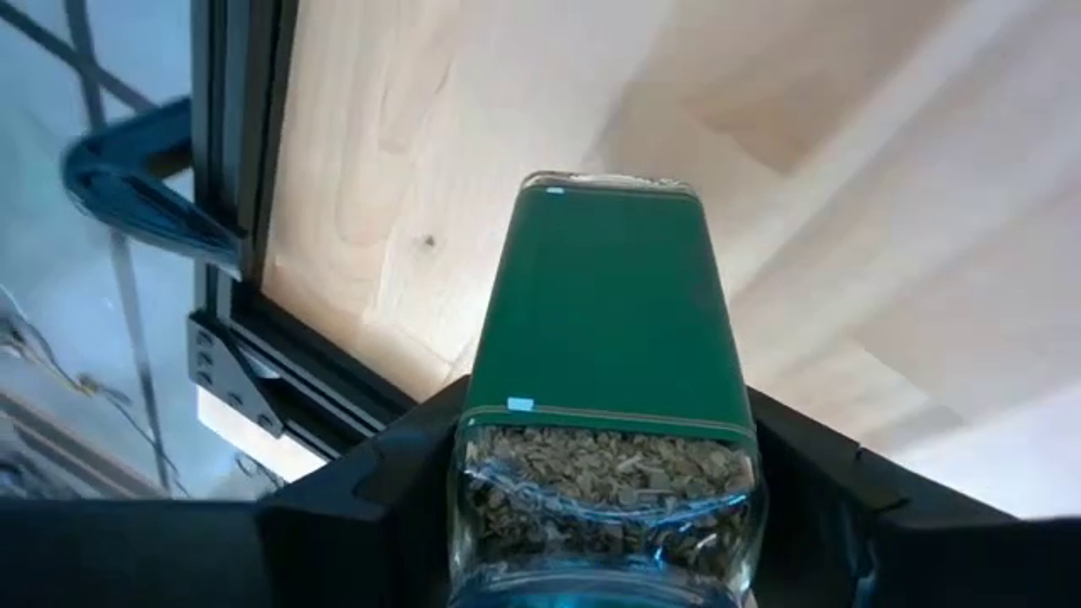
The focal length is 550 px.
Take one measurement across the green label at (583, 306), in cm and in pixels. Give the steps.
Actual size ≈ 3.8 cm
Opposite edges: (491, 301), (727, 316)
Apparent size = √((727 - 491)² + (316 - 301)²) = 236 px
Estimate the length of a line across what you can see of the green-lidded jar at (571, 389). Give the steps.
Actual size ≈ 3.8 cm
Opposite edges: (470, 389), (744, 389)
Apparent size = 744 - 470 = 274 px
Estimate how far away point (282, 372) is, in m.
0.264
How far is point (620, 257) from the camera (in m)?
0.097
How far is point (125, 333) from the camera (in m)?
2.320
